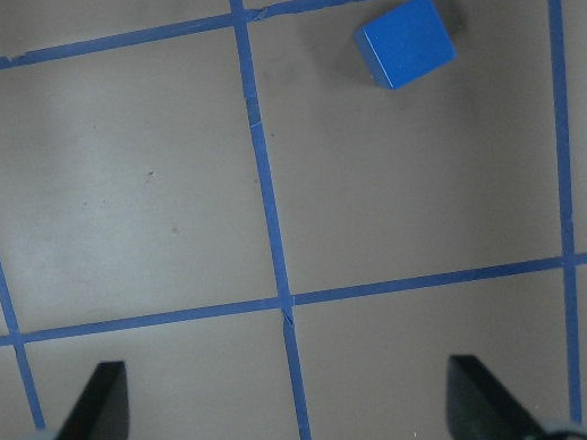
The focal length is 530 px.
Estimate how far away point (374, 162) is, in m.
0.428
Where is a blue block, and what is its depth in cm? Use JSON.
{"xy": [405, 43], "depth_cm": 36.0}
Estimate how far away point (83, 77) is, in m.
0.426
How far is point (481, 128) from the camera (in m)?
0.418
